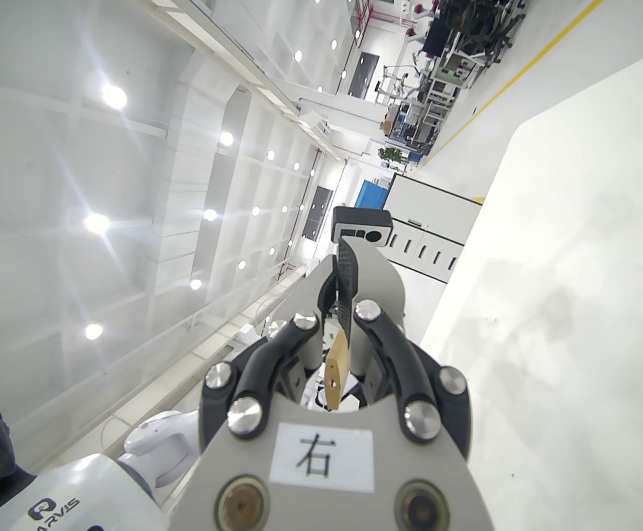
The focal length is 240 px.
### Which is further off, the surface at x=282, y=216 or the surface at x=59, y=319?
The surface at x=282, y=216

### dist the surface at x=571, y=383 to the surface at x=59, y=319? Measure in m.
4.10 meters

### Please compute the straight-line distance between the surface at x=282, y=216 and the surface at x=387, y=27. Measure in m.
5.56 meters

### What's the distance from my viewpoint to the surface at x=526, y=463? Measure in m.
0.19 meters

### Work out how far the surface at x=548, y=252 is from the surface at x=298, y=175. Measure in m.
6.47 meters

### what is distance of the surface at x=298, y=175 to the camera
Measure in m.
6.39 meters

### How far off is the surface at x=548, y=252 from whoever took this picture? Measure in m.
0.28 meters

